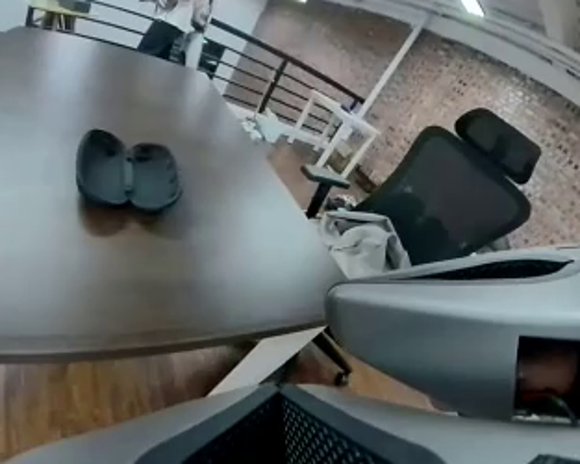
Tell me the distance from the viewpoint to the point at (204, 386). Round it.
91 centimeters

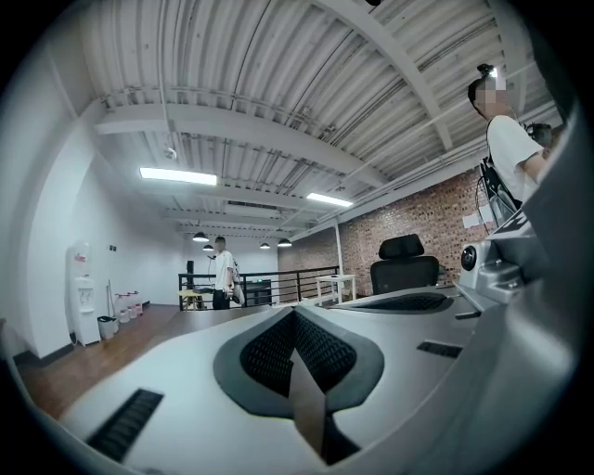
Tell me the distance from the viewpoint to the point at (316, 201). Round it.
408 centimeters

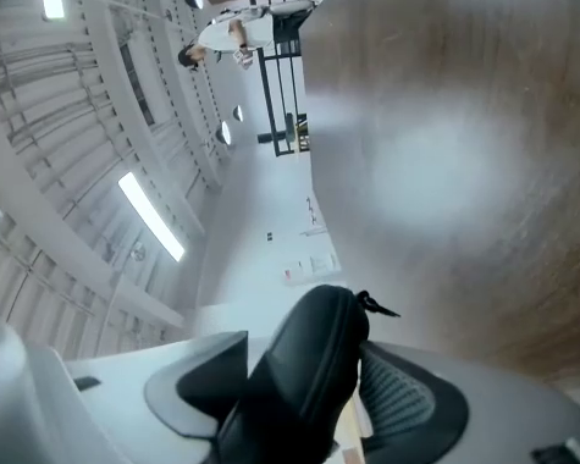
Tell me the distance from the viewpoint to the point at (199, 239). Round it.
350 centimeters

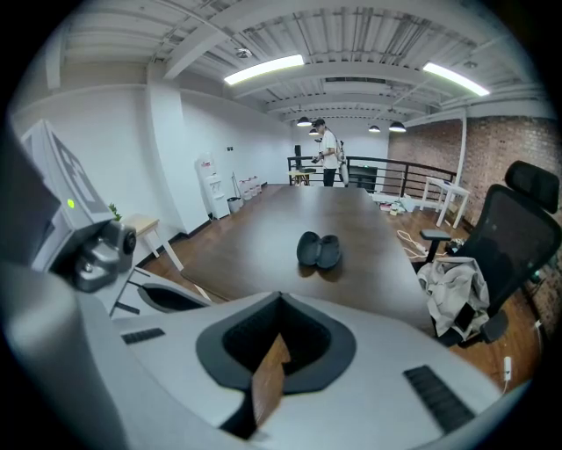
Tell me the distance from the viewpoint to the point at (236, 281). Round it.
39 centimeters

